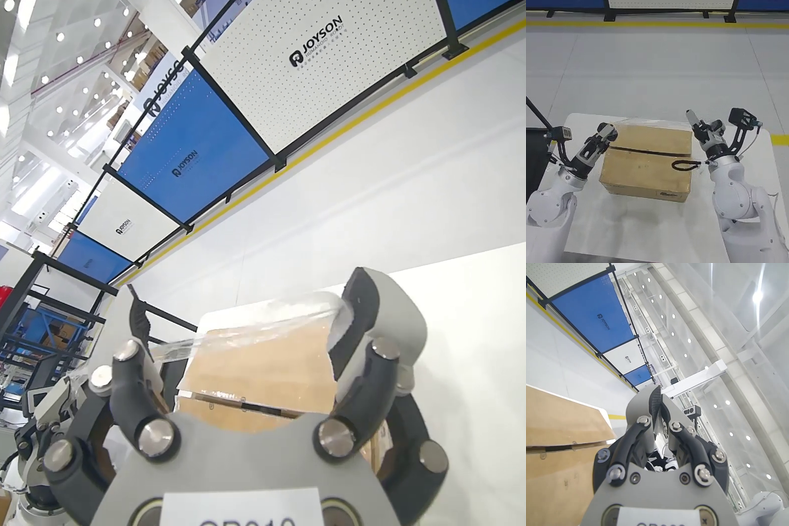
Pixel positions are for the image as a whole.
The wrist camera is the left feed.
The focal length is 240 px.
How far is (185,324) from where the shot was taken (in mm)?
965

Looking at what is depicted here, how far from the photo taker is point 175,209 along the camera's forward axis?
299.4cm

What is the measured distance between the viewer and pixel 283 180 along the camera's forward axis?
2222 millimetres

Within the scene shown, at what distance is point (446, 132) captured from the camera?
1.277 m

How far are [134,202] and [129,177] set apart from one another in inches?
14.12

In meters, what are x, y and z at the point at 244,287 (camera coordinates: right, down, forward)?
(-0.152, 0.201, 1.761)

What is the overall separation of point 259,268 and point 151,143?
1717 mm

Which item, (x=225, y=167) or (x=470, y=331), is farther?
(x=225, y=167)

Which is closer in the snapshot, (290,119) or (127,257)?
(290,119)

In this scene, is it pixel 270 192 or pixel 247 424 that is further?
pixel 270 192

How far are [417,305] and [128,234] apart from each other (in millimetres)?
3633

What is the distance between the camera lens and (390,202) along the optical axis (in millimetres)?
1295

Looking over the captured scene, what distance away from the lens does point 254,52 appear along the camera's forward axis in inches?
65.94

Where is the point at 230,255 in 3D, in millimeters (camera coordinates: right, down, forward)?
(-312, -37, 2137)

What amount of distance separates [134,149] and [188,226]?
42.58 inches

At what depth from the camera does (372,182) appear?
145.5 centimetres

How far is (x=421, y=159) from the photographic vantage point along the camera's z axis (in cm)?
129.9
